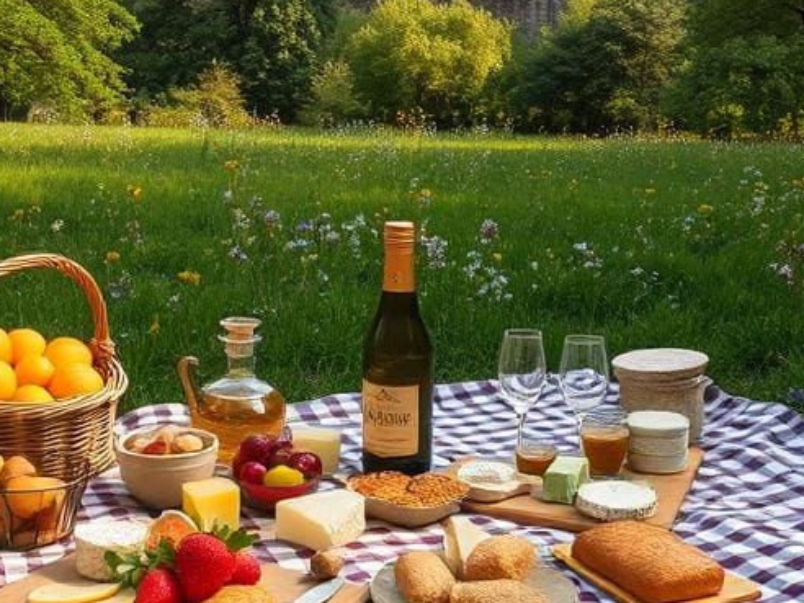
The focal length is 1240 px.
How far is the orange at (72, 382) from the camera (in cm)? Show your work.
Opposite edges: (46, 386), (102, 375)
Real size ≈ 12.7 cm
Size in the image = sqrt((102 - 46)^2 + (386 - 375)^2) = 57 px
Distance = focal length * real size / size in the image = 1240 * 12.7 / 57 = 276.3 cm
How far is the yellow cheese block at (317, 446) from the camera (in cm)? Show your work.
Opposite edges: (292, 444), (342, 444)
Real size ≈ 12.0 cm
Size in the image = 342 - 292 = 50 px
Distance = focal length * real size / size in the image = 1240 * 12.0 / 50 = 297.6 cm
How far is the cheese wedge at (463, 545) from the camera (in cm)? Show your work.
Opposite edges: (480, 526), (453, 573)
Real size ≈ 10.4 cm
Size in the image = sqrt((480 - 453)^2 + (573 - 526)^2) = 54 px
Distance = focal length * real size / size in the image = 1240 * 10.4 / 54 = 238.8 cm
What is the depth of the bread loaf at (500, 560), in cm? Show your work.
Opposite edges: (464, 561), (537, 559)
Real size ≈ 13.5 cm
Size in the image = sqrt((537 - 464)^2 + (561 - 559)^2) = 73 px
Distance = focal length * real size / size in the image = 1240 * 13.5 / 73 = 229.3 cm
